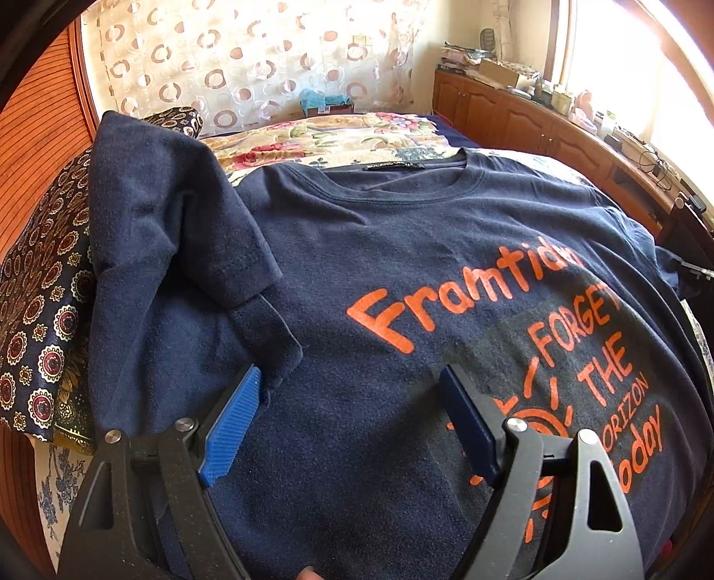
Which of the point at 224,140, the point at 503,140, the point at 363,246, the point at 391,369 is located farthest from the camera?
the point at 503,140

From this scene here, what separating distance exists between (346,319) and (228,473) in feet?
0.288

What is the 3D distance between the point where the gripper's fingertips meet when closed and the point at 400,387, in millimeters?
29

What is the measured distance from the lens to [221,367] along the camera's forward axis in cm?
11.4

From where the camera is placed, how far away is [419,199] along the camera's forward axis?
0.197m

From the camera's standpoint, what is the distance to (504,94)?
1046 mm

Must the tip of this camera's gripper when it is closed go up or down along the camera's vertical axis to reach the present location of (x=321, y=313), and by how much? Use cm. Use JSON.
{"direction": "up", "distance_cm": 2.8}

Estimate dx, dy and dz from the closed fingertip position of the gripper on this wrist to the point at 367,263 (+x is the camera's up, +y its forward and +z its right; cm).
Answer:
(5.5, 2.3, 0.9)

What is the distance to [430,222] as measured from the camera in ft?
0.579

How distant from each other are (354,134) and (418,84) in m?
1.217

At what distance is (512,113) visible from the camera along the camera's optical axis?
106.8cm

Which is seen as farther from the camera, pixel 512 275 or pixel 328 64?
pixel 328 64

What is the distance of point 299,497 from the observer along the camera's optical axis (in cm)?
8.3

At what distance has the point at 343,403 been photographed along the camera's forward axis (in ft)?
0.350

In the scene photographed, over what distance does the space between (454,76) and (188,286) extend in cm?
209.1

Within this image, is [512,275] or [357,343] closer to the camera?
[357,343]

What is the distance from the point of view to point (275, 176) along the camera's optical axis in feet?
0.633

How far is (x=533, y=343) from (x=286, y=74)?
1928 millimetres

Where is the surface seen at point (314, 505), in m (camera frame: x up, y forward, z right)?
(-0.077, 0.082, -0.013)

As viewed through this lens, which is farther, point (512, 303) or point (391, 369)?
point (512, 303)

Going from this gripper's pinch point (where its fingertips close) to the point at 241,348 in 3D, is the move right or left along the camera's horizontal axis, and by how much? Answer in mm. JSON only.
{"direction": "left", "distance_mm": 50}

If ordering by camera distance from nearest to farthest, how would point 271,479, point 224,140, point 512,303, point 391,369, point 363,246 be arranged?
point 271,479
point 391,369
point 512,303
point 363,246
point 224,140

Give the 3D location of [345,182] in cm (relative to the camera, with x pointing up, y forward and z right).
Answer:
(9.5, 21.0, -0.4)

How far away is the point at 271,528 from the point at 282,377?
66 mm

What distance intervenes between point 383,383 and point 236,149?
1070 millimetres

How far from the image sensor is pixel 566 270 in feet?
0.463

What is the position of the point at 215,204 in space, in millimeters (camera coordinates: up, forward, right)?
(46, 116, -65)
